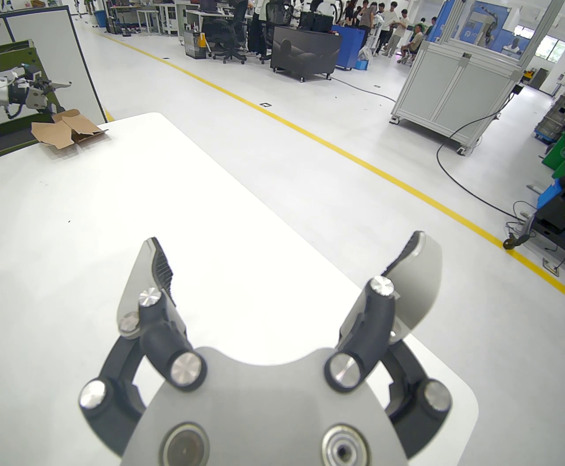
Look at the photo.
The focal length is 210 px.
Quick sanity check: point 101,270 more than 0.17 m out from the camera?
yes
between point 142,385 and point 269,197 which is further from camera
point 269,197
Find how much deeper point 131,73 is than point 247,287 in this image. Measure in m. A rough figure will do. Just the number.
1.89
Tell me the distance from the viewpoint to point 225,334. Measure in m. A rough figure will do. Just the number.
0.28
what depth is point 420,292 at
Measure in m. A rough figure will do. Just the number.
0.08
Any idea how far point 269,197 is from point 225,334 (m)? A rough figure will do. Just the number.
1.14
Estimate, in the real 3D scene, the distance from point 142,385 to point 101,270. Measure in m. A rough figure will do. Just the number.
0.19
